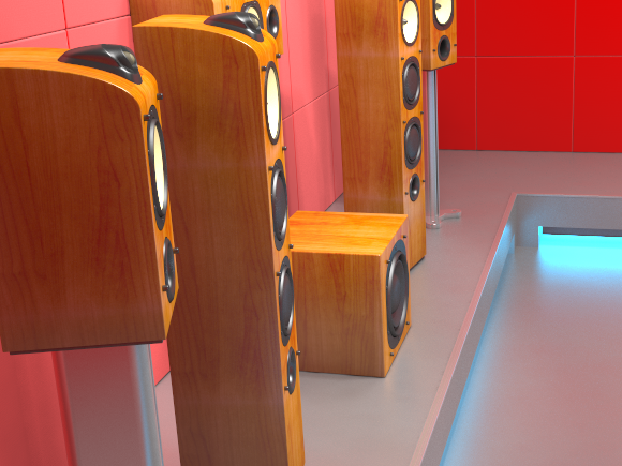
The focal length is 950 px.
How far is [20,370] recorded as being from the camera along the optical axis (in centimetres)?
206

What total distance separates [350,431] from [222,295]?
66cm

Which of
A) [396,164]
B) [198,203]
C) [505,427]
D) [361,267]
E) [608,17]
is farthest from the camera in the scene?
[608,17]

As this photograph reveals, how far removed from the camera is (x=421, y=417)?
240 cm

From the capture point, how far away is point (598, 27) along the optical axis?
463 cm

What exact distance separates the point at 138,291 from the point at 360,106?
1967mm

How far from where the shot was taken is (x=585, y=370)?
311cm

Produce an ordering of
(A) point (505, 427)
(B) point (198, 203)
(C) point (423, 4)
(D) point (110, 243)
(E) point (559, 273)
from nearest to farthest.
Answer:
(D) point (110, 243) → (B) point (198, 203) → (A) point (505, 427) → (C) point (423, 4) → (E) point (559, 273)

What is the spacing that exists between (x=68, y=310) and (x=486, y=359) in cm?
212

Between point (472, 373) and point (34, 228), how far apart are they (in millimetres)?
2091

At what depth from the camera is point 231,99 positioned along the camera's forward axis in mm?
1762

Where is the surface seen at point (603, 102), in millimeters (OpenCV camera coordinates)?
(1485, -664, 4741)

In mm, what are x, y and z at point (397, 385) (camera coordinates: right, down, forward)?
(234, 411, 2574)

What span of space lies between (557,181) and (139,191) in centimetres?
335

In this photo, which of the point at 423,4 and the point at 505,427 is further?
the point at 423,4

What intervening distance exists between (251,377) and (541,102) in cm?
332

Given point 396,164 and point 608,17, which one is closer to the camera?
point 396,164

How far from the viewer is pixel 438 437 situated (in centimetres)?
243

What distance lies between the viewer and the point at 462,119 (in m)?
4.99

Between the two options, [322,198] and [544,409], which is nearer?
[544,409]

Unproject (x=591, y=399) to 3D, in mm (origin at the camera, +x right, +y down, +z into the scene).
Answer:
(873, 518, 2931)

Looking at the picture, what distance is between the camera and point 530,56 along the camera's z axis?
4780mm

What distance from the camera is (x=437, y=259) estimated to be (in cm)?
348
